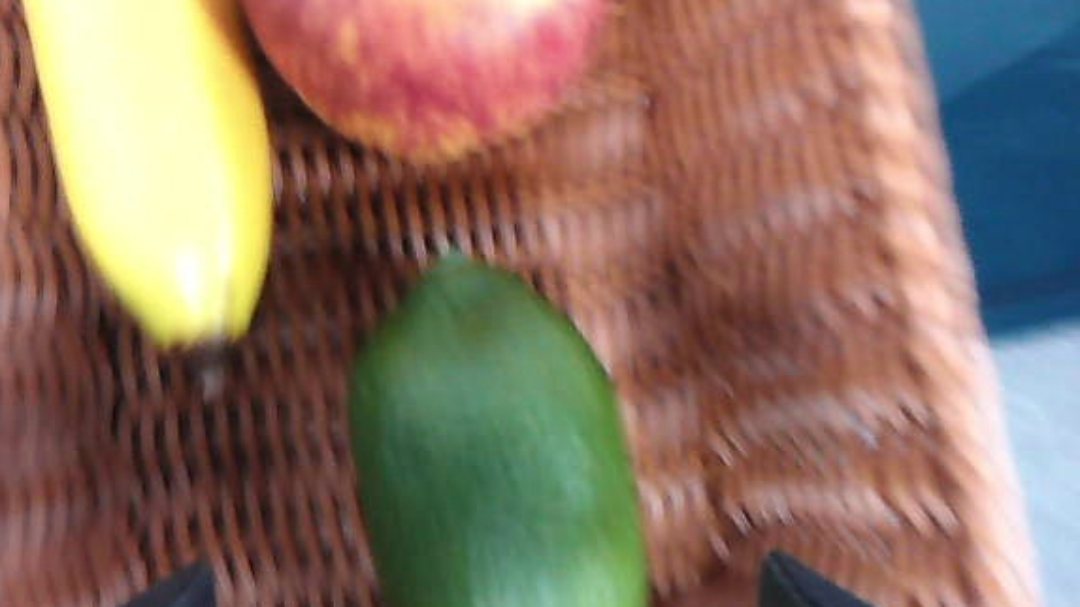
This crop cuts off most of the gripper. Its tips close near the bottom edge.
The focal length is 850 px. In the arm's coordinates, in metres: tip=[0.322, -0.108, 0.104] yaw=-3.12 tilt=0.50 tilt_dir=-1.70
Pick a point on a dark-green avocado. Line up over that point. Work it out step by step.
Dark-green avocado: pixel (496, 491)
Spot straight below the gripper: (487, 570)
Gap right in the image ≈ 0.001 m
Gap up in the image ≈ 0.013 m
Image right, in the arm's axes = (cos(yaw), sin(yaw)) = (cos(-3.12), sin(-3.12)) = (-1.000, -0.022)
Image up, in the arm's axes = (-sin(yaw), cos(yaw)) = (0.022, -1.000)
Move = gap right × image right + gap up × image up = 0.001 × (-1.000, -0.022) + 0.013 × (0.022, -1.000) = (-0.001, -0.013) m
New position = tip + move = (0.322, -0.108) + (-0.001, -0.013) = (0.321, -0.121) m
Length of the move = √((-0.001)² + (-0.013)²) = 0.013 m
Lined up before the move (within 0.02 m)? 0.013 < 0.02, so yes
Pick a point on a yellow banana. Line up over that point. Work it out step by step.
Yellow banana: pixel (140, 112)
Spot straight below the gripper: (487, 570)
Gap right in the image ≈ -0.061 m
Gap up in the image ≈ 0.081 m
Image right, in the arm's axes = (cos(yaw), sin(yaw)) = (cos(-3.12), sin(-3.12)) = (-1.000, -0.022)
Image up, in the arm's axes = (-sin(yaw), cos(yaw)) = (0.022, -1.000)
Move = gap right × image right + gap up × image up = -0.061 × (-1.000, -0.022) + 0.081 × (0.022, -1.000) = (0.063, -0.080) m
New position = tip + move = (0.322, -0.108) + (0.063, -0.080) = (0.385, -0.188) m
Length of the move = √(0.063² + (-0.080)²) = 0.102 m
Lined up before the move (within 0.02 m)? 0.102 ≥ 0.02, so no
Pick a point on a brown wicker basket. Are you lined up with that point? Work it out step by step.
Brown wicker basket: pixel (779, 300)
Spot straight below the gripper: (487, 570)
Gap right in the image ≈ 0.062 m
Gap up in the image ≈ 0.053 m
Image right, in the arm's axes = (cos(yaw), sin(yaw)) = (cos(-3.12), sin(-3.12)) = (-1.000, -0.022)
Image up, in the arm's axes = (-sin(yaw), cos(yaw)) = (0.022, -1.000)
Move = gap right × image right + gap up × image up = 0.062 × (-1.000, -0.022) + 0.053 × (0.022, -1.000) = (-0.061, -0.054) m
New position = tip + move = (0.322, -0.108) + (-0.061, -0.054) = (0.261, -0.162) m
Length of the move = √((-0.061)² + (-0.054)²) = 0.081 m
Lined up (within 0.02 m)? 0.081 ≥ 0.02, so no
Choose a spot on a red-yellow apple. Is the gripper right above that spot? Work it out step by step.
Red-yellow apple: pixel (423, 19)
Spot straight below the gripper: (487, 570)
Gap right in the image ≈ -0.011 m
Gap up in the image ≈ 0.089 m
Image right, in the arm's axes = (cos(yaw), sin(yaw)) = (cos(-3.12), sin(-3.12)) = (-1.000, -0.022)
Image up, in the arm's axes = (-sin(yaw), cos(yaw)) = (0.022, -1.000)
Move = gap right × image right + gap up × image up = -0.011 × (-1.000, -0.022) + 0.089 × (0.022, -1.000) = (0.013, -0.089) m
New position = tip + move = (0.322, -0.108) + (0.013, -0.089) = (0.335, -0.197) m
Length of the move = √(0.013² + (-0.089)²) = 0.090 m
Lined up (within 0.02 m)? 0.090 ≥ 0.02, so no
